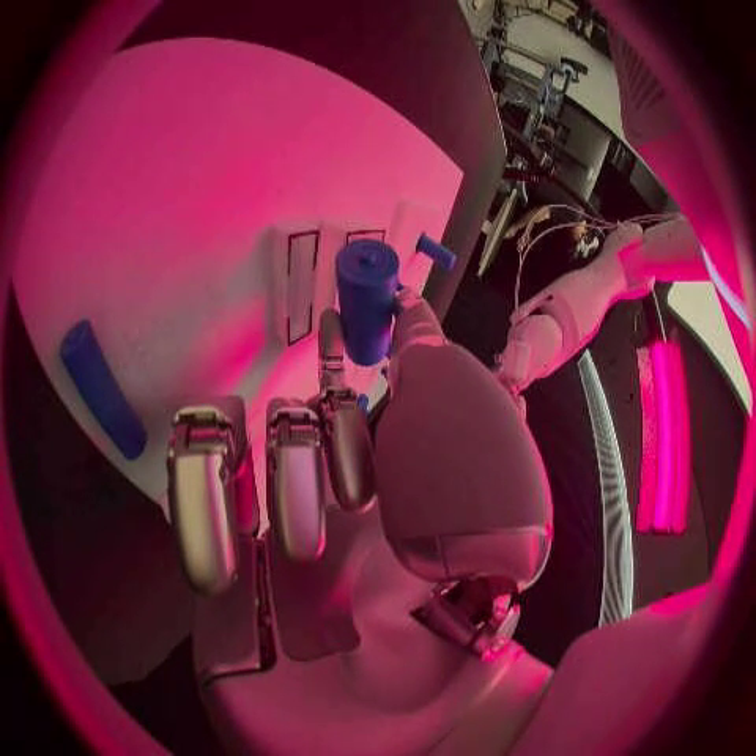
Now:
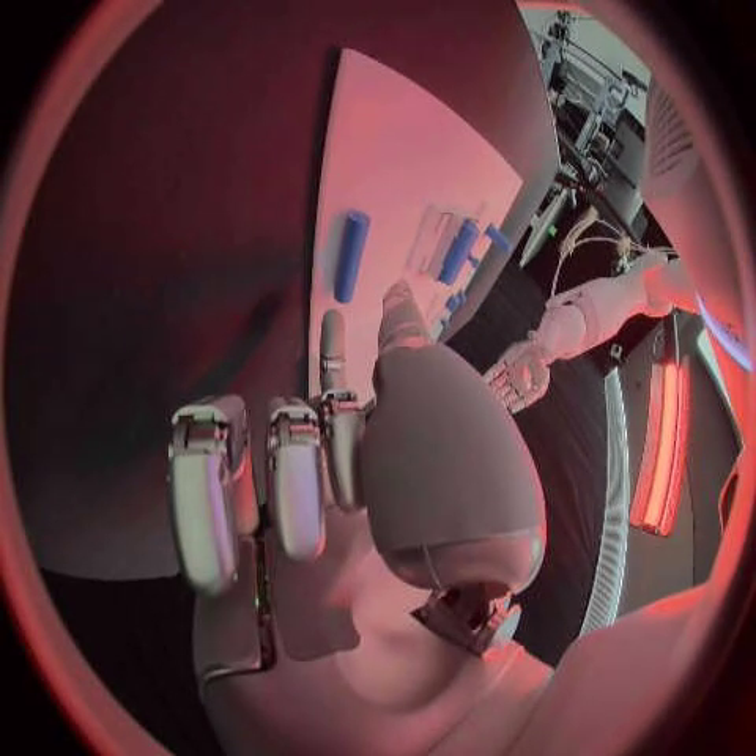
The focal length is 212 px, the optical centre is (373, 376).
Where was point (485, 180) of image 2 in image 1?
[396, 167]
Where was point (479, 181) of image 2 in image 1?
[382, 170]
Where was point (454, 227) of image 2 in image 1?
[332, 252]
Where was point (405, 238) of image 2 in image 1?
[236, 302]
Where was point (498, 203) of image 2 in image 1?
[430, 204]
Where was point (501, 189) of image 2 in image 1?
[431, 183]
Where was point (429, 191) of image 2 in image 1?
[256, 205]
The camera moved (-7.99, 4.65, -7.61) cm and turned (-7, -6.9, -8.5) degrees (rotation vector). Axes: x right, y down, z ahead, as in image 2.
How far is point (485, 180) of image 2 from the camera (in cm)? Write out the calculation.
Same point in image 1: (396, 167)
Lens distortion: too large to triangulate
Depth ≈ 18.7 cm
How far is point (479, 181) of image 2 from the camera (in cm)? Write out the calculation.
Same point in image 1: (382, 170)
Lens distortion: too large to triangulate
Depth ≈ 18.2 cm
